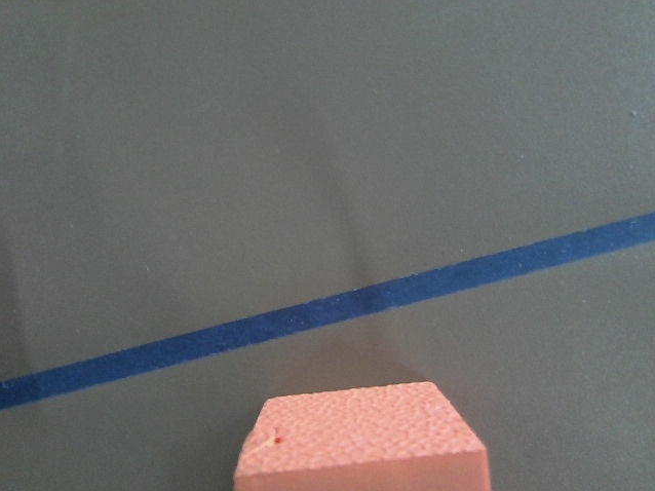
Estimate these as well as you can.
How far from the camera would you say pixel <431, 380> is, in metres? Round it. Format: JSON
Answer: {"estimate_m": 0.17}
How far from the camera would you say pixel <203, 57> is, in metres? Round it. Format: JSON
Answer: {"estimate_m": 0.17}
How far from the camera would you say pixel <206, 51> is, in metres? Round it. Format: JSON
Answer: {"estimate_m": 0.17}
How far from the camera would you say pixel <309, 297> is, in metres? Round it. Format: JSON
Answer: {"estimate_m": 0.17}
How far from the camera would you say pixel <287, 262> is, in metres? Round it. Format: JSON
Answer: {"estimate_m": 0.17}
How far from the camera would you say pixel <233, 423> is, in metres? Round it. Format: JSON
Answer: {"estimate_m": 0.17}
